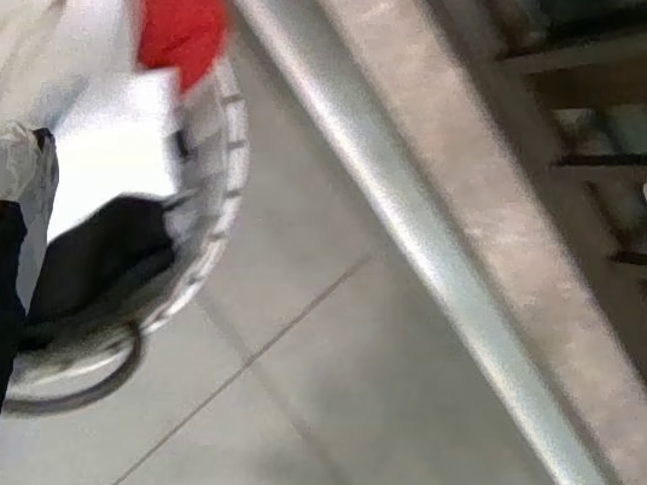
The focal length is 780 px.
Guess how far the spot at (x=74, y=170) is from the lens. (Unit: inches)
19
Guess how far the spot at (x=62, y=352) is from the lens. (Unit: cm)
53
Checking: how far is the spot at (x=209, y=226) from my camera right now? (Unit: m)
0.56
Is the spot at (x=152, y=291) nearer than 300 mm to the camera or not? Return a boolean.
false
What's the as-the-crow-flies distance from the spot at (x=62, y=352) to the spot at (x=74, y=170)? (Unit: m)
0.13
